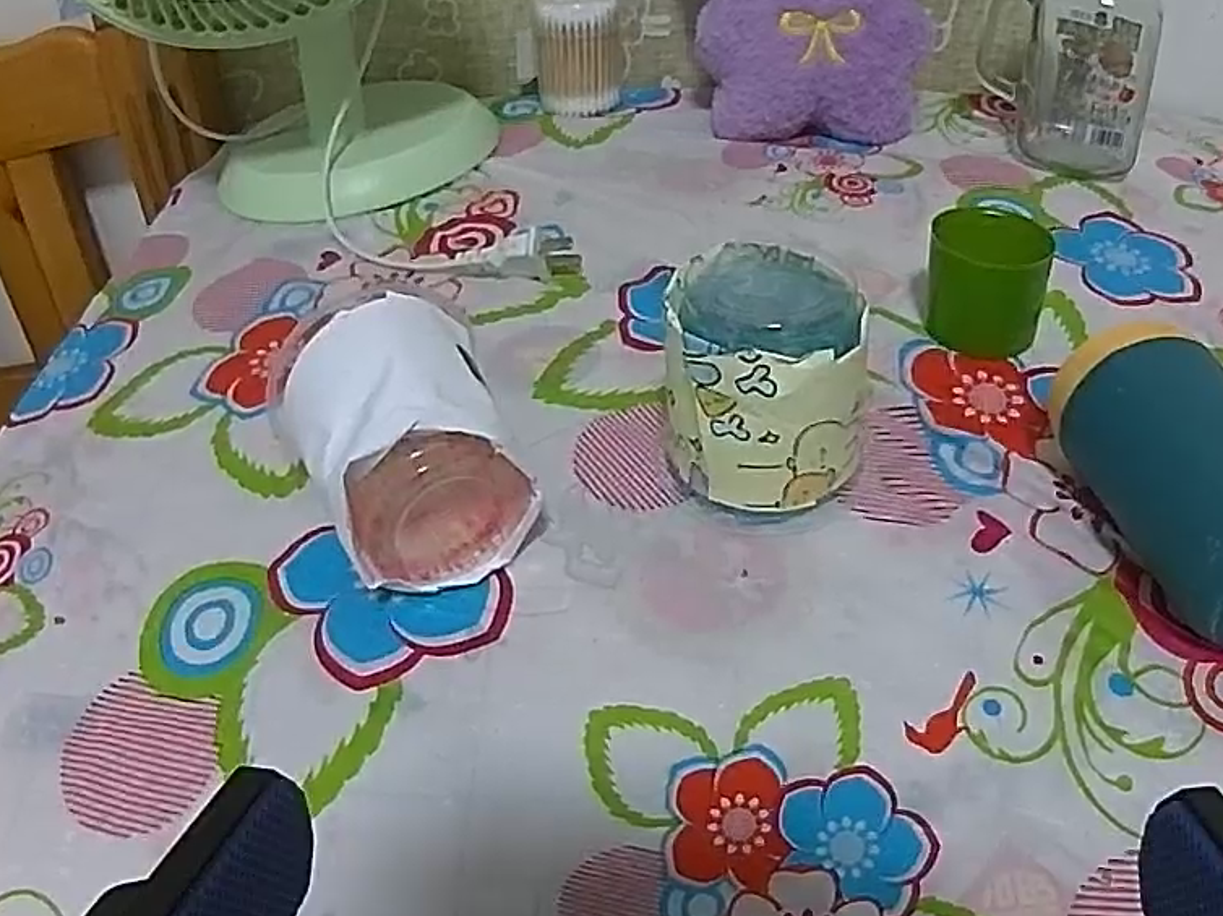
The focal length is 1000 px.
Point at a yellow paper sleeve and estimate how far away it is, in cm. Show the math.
Pixel: (768, 376)
Edge pixels: (667, 415), (858, 434)
Apparent size = sqrt((858 - 667)^2 + (434 - 415)^2) = 192 px
Real size ≈ 6.0 cm
Depth = focal length * real size / apparent size = 1000 * 6.0 / 192 = 31.2 cm
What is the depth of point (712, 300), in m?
0.302
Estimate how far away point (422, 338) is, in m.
0.292
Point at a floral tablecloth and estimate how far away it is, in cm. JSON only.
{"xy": [711, 741], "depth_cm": 26.5}
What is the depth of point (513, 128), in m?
0.582
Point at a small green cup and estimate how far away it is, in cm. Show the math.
Pixel: (990, 279)
Edge pixels: (924, 271), (1050, 283)
Apparent size = sqrt((1050 - 924)^2 + (283 - 271)^2) = 127 px
Real size ≈ 5.1 cm
Depth = focal length * real size / apparent size = 1000 * 5.1 / 127 = 40.2 cm
